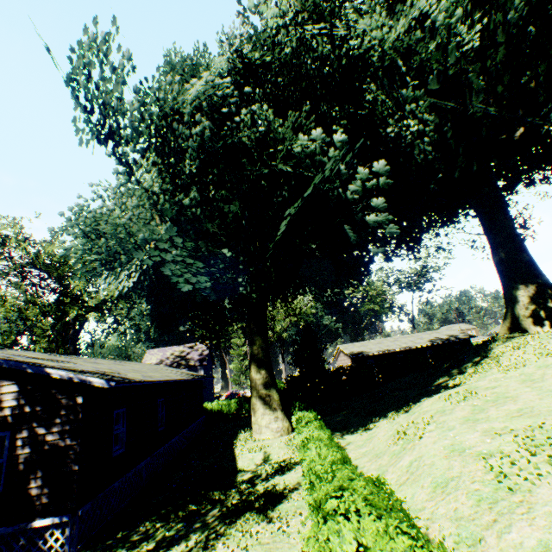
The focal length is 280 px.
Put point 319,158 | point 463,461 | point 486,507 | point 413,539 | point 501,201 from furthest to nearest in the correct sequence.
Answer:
point 501,201 > point 319,158 > point 463,461 > point 486,507 > point 413,539

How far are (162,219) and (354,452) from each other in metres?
16.4

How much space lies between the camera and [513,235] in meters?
17.0

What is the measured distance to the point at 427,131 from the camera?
13.3m

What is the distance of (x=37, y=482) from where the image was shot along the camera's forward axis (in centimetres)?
822

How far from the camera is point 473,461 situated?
686 cm

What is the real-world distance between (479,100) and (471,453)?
15154 millimetres

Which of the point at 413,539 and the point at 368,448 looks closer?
the point at 413,539

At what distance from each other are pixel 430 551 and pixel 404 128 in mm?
15682

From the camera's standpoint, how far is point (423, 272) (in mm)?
58656

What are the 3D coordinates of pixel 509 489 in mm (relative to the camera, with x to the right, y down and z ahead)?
(4666, 4269, 5520)

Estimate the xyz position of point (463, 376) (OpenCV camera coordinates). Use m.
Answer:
(10.00, 5.36, 14.71)

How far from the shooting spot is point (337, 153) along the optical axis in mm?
9969

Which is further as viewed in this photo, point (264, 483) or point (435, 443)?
point (264, 483)

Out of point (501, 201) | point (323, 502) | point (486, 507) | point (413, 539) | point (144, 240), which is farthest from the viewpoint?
point (501, 201)

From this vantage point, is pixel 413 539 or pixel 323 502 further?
pixel 323 502

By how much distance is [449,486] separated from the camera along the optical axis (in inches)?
252

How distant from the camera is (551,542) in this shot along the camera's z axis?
4.33m

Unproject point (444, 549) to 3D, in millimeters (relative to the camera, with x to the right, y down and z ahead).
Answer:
(1694, 2752, 2773)

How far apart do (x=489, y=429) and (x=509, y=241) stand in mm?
13899

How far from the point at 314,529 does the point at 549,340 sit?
54.4 feet

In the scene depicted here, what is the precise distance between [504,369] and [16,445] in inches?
754

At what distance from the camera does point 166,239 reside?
1530 centimetres
